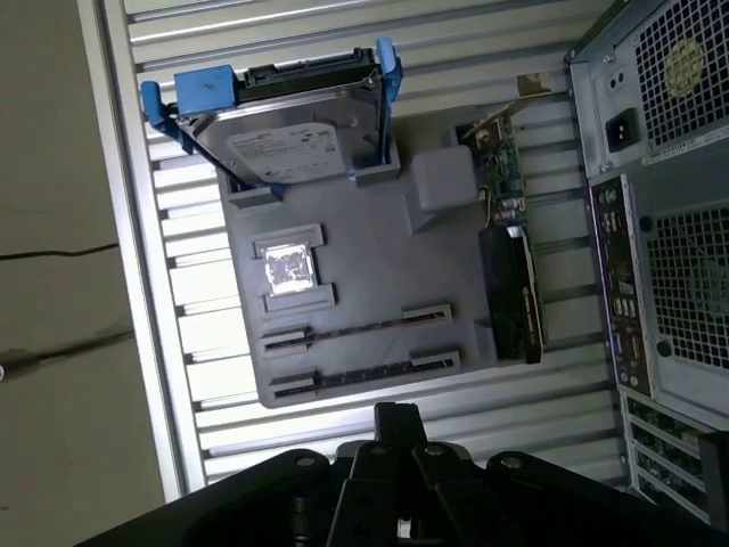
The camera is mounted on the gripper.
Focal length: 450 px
The gray fixture tray located at (343, 262) to the ram located at (355, 326), how far? Reply in plain English.
Answer:
Approximately 0.05 m.
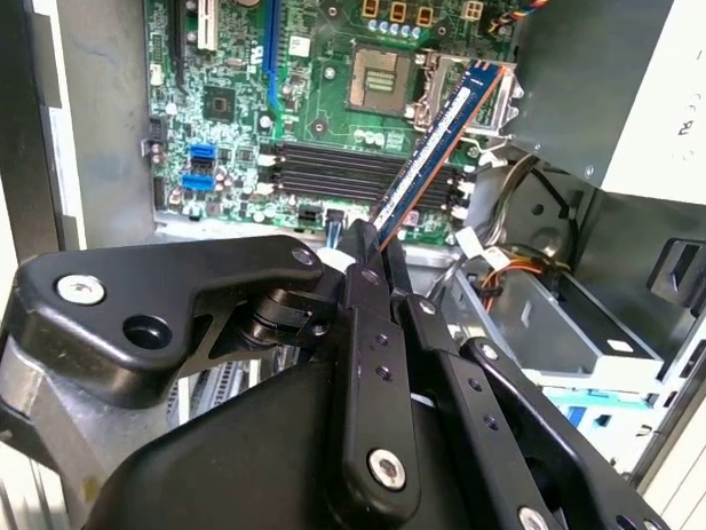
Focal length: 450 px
The spot at pixel (131, 373) to the spot at pixel (378, 151), how far? Reply in plain English.
Answer:
Approximately 0.30 m.
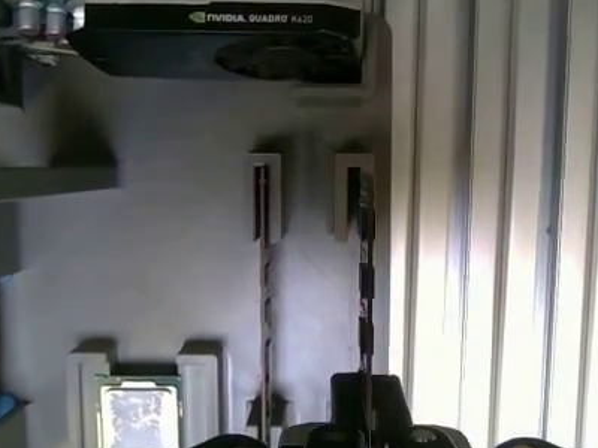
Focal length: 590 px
The slatted counter located at (564, 220) to the processor located at (138, 418), how far? Reply in plain English.
Answer:
Approximately 0.20 m.
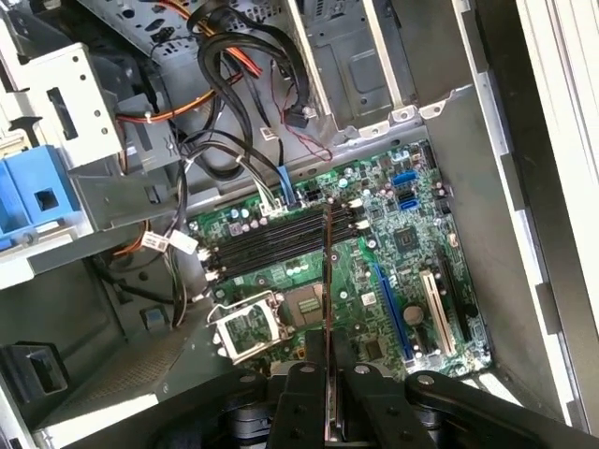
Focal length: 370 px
The spot at pixel (263, 135) to the spot at pixel (131, 214), how far? Reply in plain English.
Answer:
Approximately 0.14 m.
